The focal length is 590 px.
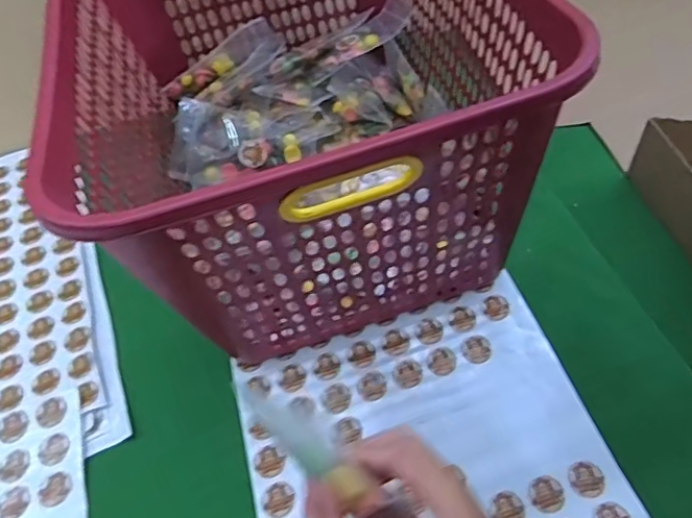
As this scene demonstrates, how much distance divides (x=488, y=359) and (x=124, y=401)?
1.271 feet

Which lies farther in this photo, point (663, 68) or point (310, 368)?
point (663, 68)

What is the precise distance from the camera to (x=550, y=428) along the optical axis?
0.565 meters

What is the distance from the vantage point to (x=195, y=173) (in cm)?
74.2

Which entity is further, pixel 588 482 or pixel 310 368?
pixel 310 368

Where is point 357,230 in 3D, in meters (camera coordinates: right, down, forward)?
(0.011, -0.024, 0.489)

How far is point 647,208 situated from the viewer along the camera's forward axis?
28.42 inches

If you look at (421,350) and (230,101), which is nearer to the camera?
(421,350)

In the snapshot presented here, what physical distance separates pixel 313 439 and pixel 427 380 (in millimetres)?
129

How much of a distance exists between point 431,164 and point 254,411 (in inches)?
13.29

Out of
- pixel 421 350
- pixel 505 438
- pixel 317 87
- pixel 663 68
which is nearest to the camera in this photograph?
pixel 505 438

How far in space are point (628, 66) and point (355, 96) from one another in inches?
33.21

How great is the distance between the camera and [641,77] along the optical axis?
1.268m

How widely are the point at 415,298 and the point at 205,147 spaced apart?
33.1cm

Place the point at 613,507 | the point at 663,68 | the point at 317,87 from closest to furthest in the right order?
the point at 613,507
the point at 317,87
the point at 663,68

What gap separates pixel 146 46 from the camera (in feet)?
2.638

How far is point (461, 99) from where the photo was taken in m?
0.704

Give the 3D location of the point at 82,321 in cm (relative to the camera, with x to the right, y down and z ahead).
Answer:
(-30.5, 7.2, 71.5)

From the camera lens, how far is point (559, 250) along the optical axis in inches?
26.59

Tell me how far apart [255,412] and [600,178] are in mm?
531

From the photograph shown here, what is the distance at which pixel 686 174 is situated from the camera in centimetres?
63.2

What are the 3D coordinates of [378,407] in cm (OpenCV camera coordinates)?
(3.5, 15.0, 60.7)

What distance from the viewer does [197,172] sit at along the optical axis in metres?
0.743
